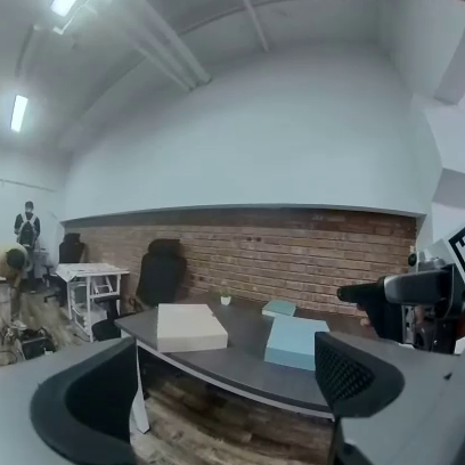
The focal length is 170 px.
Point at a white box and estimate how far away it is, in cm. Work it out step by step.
Position in the image: (190, 326)
Edge pixels: (157, 328), (225, 328)
Size in pixels = 225 - 157 = 68 px
Real size: about 24.6 cm
Distance from the camera = focal length * real size / size in pixels = 170 * 24.6 / 68 = 61.5 cm
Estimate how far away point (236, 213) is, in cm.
132.7
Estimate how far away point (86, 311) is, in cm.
156.1
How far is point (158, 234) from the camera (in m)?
1.674
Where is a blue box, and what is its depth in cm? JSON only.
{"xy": [295, 340], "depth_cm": 55.7}
